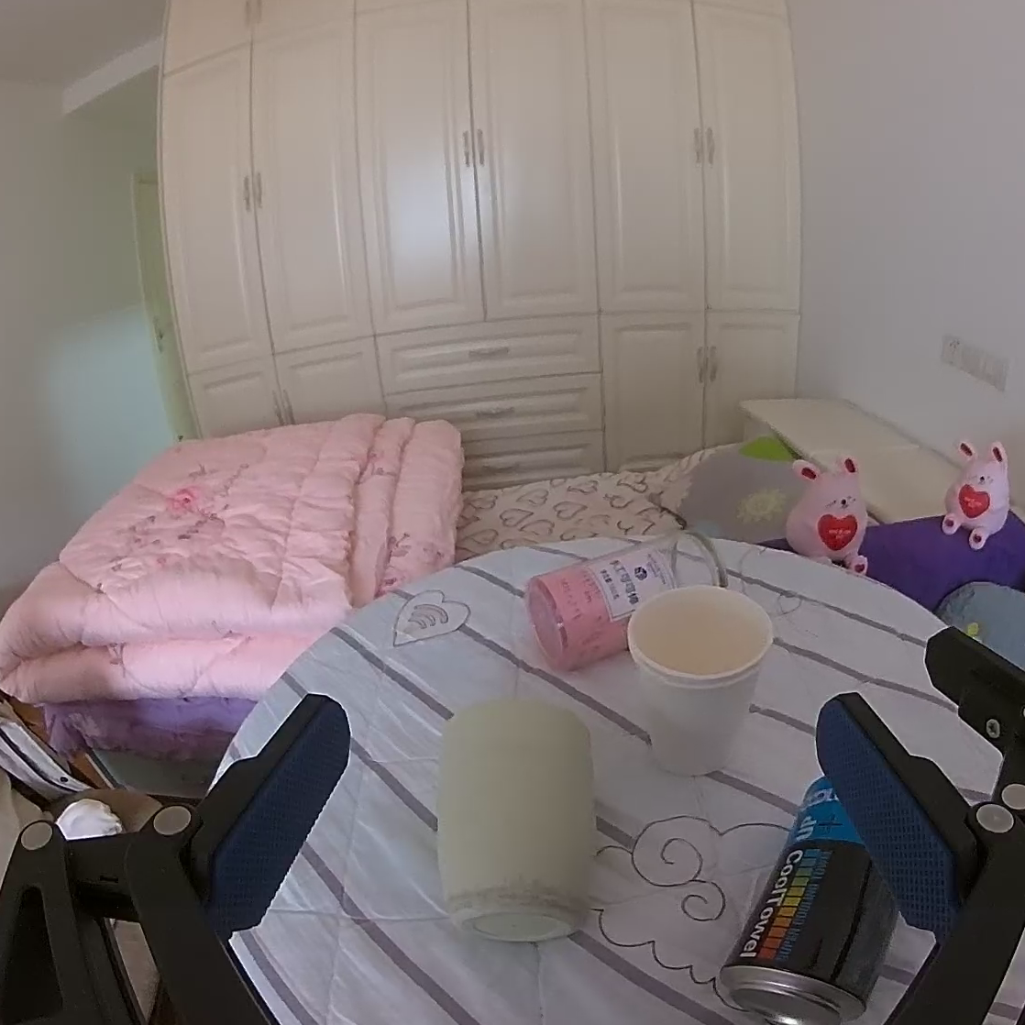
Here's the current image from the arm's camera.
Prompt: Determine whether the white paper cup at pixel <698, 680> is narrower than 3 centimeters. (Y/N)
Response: N

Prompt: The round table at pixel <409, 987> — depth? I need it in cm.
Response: 18.1 centimeters

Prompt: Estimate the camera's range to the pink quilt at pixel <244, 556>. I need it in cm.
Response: 83.9 centimeters

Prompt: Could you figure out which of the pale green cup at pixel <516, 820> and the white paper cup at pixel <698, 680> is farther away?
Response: the white paper cup

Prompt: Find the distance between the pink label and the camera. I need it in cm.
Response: 35.6 centimeters

